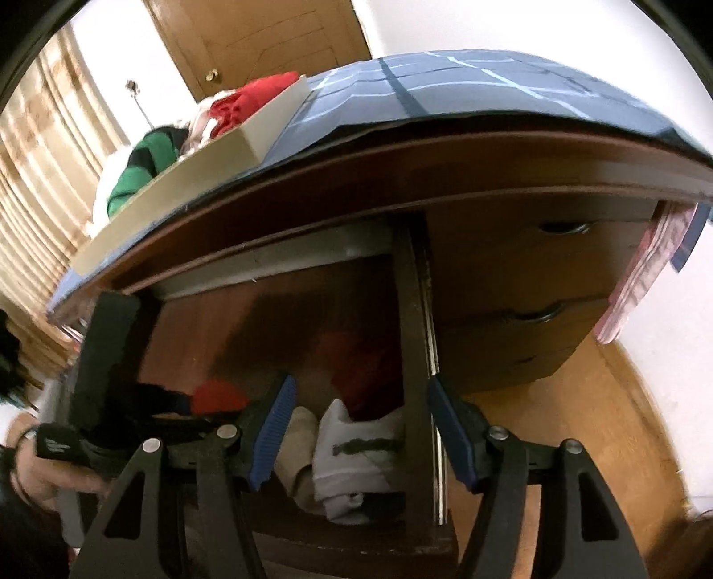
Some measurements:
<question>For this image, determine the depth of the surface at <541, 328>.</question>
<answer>36.4cm</answer>
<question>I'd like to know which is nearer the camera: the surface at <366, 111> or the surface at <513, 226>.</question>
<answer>the surface at <366, 111></answer>
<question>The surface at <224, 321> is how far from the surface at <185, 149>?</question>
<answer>20.9cm</answer>
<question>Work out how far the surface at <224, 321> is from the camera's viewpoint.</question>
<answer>30.3cm</answer>
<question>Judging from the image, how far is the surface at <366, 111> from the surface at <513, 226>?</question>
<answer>16.4cm</answer>
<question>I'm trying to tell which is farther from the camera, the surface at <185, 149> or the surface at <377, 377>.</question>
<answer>the surface at <185, 149></answer>
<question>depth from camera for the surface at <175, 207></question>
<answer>16.0cm</answer>
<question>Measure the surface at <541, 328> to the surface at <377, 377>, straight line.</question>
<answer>33.3cm</answer>
